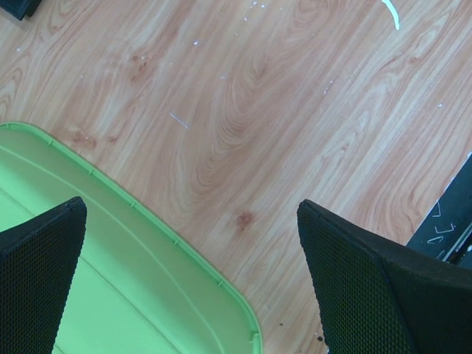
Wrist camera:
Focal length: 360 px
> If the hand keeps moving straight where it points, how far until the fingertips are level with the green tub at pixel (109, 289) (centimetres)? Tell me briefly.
About 0.6 centimetres.
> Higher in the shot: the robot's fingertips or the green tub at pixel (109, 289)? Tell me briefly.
In the shot, the robot's fingertips appear higher than the green tub at pixel (109, 289).
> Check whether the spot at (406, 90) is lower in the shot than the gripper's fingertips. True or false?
False.
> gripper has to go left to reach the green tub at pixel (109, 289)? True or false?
true
